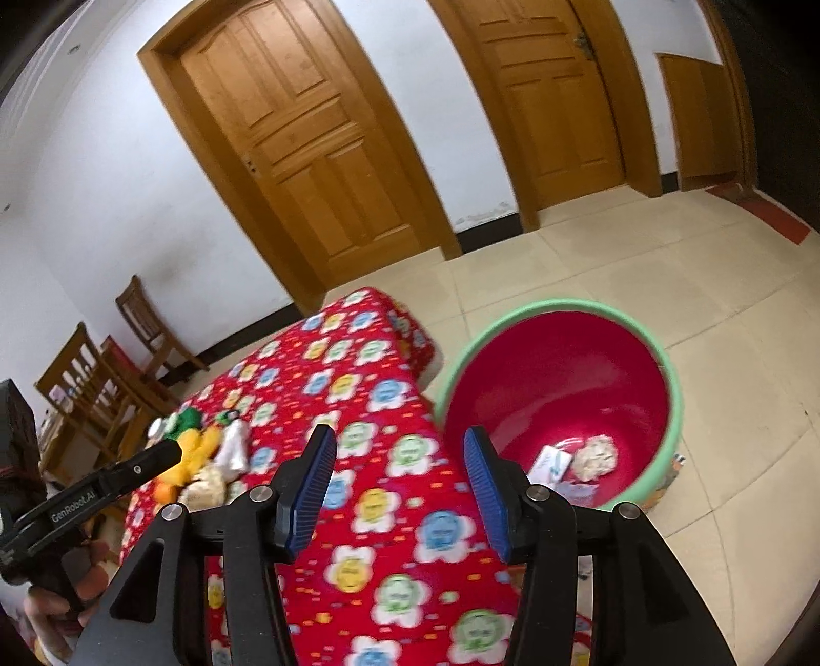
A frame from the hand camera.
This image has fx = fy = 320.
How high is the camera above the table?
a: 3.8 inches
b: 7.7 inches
b
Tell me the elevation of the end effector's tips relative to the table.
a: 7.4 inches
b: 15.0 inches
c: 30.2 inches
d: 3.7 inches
d
